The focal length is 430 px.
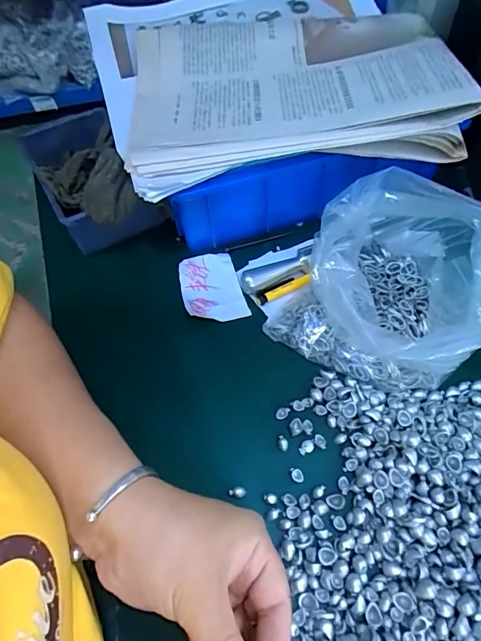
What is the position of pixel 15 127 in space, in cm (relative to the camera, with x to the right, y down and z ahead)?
(-103.4, -89.4, 204.9)

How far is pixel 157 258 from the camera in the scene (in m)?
0.42

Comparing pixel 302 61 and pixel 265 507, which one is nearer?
pixel 265 507

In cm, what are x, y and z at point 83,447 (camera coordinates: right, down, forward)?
(-8.7, 7.0, 24.6)

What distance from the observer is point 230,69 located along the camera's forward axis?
40.7cm

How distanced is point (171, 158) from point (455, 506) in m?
0.33

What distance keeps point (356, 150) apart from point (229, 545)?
293 mm

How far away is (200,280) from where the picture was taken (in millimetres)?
406

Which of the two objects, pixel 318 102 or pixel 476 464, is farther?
pixel 318 102

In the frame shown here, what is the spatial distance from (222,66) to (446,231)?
258 millimetres

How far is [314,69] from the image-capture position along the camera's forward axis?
1.267 feet

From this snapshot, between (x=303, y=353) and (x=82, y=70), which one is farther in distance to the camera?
(x=82, y=70)

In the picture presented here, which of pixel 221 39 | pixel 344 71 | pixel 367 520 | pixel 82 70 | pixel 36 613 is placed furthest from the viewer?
pixel 82 70

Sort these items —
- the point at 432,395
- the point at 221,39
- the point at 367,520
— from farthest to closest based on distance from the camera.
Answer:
the point at 221,39 > the point at 432,395 > the point at 367,520

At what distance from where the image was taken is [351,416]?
325 millimetres

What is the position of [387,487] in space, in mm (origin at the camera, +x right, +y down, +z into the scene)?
(100, 114, 291)

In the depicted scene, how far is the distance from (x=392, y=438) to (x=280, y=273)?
16.8 centimetres

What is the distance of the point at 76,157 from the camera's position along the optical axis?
410 millimetres

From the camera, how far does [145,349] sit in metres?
0.39

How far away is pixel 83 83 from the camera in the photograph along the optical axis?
2078 mm

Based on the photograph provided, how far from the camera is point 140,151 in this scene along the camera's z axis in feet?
1.17

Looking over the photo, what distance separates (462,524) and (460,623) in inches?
2.13

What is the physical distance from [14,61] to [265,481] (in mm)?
2457
